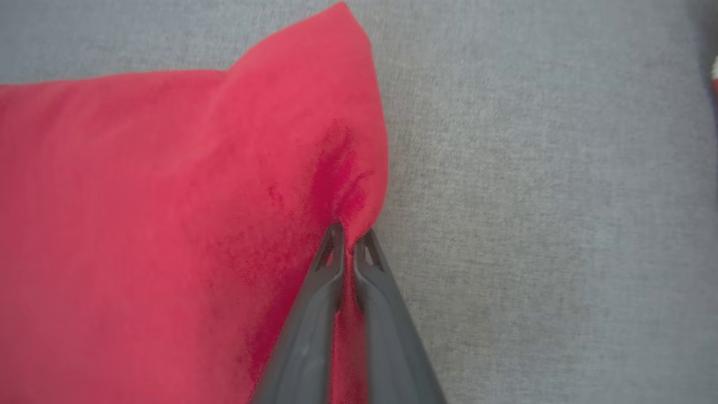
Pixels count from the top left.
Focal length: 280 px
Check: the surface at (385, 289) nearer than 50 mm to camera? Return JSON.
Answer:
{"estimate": false}
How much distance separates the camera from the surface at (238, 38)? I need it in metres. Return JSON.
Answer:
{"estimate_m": 0.138}
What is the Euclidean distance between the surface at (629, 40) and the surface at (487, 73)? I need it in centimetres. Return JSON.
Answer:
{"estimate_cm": 7.8}
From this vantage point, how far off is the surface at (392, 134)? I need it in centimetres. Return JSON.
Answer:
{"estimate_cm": 12.9}
